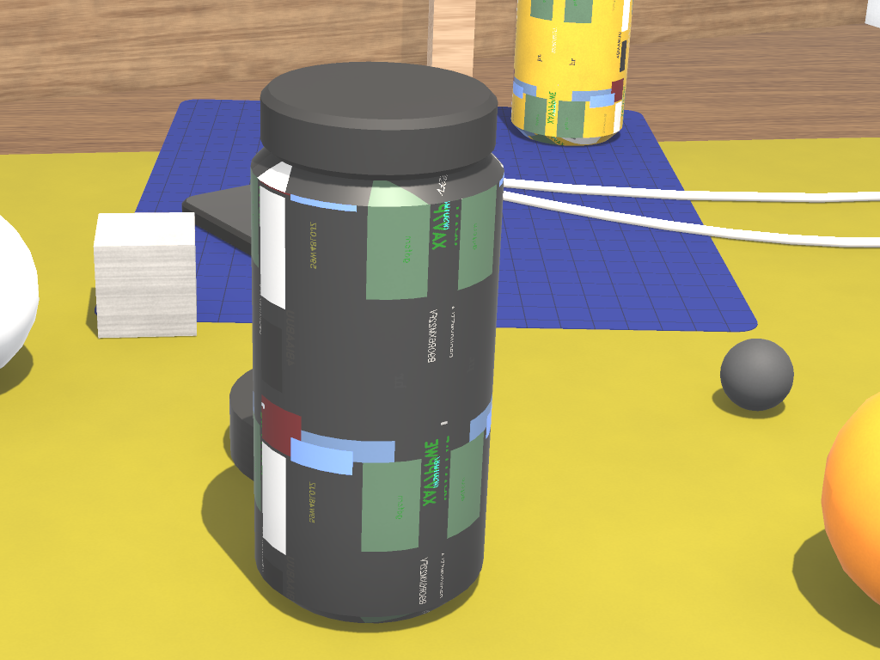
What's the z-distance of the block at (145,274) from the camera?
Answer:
The block at (145,274) sits about 0.592 m away.
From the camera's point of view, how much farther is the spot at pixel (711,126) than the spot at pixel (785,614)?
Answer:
The spot at pixel (711,126) is 3.774 m farther back.
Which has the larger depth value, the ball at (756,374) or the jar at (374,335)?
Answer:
I think the ball.
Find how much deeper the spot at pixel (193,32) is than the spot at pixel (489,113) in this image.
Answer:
The spot at pixel (193,32) sits 3.968 m further back.
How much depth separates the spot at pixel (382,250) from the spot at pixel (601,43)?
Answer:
The spot at pixel (601,43) sits 0.440 m further back.
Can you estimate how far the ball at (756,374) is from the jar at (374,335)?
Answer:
About 0.199 m, straight-line.
